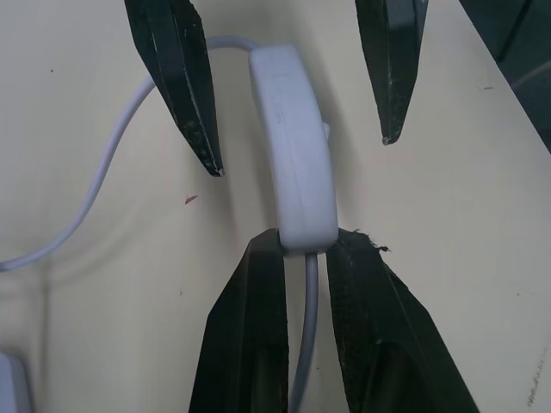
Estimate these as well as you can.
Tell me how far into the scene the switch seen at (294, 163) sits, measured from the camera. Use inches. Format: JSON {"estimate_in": 3.0}
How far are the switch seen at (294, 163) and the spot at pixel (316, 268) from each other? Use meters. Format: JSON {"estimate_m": 0.026}
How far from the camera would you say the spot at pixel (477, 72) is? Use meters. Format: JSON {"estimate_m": 0.172}
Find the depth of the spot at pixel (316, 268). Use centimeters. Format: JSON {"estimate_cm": 8.4}
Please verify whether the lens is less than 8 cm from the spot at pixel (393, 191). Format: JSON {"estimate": false}
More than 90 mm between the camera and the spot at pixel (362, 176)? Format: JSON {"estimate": true}
